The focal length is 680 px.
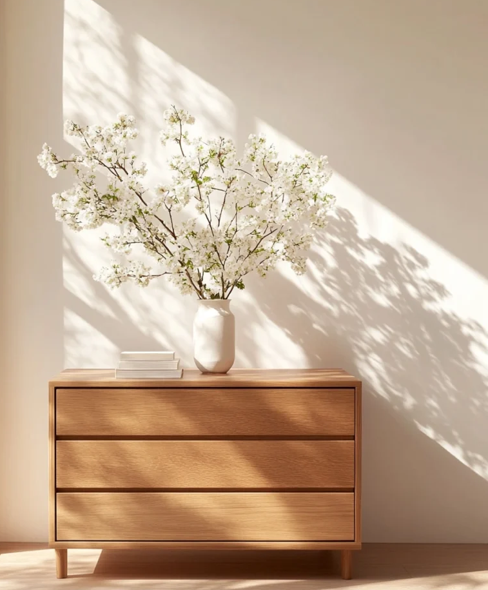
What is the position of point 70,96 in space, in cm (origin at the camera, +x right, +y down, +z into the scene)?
(-73, -84, 289)

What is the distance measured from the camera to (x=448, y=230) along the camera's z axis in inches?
115

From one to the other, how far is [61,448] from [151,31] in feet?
5.71

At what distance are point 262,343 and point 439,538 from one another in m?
1.13

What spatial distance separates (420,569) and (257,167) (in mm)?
1652

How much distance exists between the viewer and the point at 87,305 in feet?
9.54

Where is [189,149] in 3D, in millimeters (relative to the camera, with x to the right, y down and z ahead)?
(-227, -611, 2872)

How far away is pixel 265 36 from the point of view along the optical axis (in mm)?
2899

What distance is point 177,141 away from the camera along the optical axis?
2574 mm

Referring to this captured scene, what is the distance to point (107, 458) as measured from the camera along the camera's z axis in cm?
242

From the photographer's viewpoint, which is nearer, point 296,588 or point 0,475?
point 296,588

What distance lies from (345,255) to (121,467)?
1272 millimetres

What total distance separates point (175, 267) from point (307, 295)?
26.2 inches

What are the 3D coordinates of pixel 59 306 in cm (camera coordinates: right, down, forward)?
(-79, 5, 290)

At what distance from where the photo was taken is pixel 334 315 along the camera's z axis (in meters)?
2.92

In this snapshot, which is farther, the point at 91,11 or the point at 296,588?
the point at 91,11

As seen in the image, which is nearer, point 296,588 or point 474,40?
point 296,588

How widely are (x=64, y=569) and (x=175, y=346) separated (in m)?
0.96

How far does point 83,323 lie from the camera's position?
2904 mm

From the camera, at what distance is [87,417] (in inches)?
95.2

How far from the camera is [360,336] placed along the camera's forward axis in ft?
9.59
